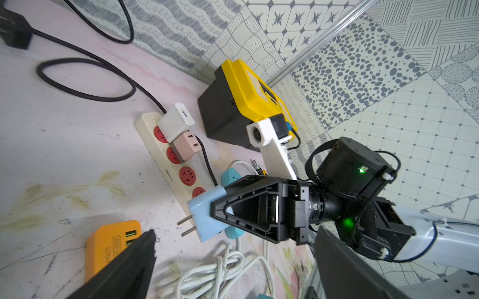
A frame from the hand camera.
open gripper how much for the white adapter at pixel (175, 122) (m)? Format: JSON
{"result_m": 0.064}
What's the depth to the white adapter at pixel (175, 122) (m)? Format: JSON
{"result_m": 0.306}
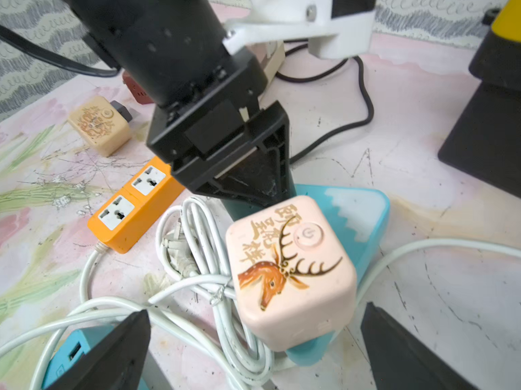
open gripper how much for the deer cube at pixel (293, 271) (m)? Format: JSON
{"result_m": 0.052}
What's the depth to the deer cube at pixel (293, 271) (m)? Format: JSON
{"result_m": 0.102}
